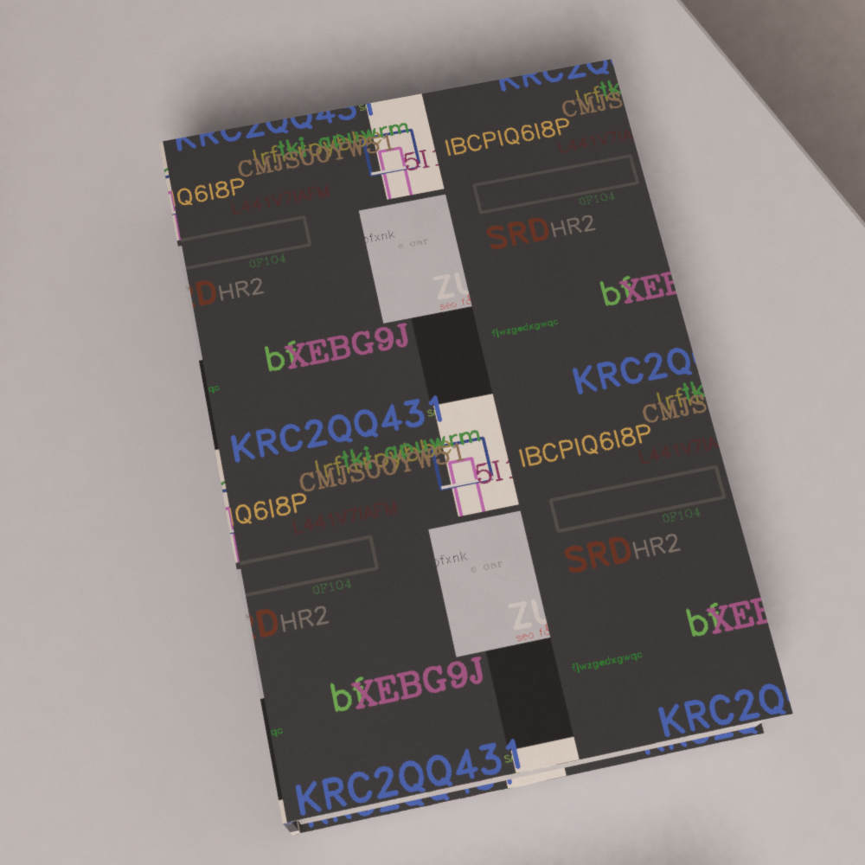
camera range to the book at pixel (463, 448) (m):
0.403
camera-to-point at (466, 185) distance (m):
0.424
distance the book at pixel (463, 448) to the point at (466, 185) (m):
0.070
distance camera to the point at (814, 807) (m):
0.411
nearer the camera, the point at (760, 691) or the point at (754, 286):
point at (760, 691)
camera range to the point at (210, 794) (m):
0.410
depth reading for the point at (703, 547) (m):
0.396
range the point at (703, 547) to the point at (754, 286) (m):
0.091
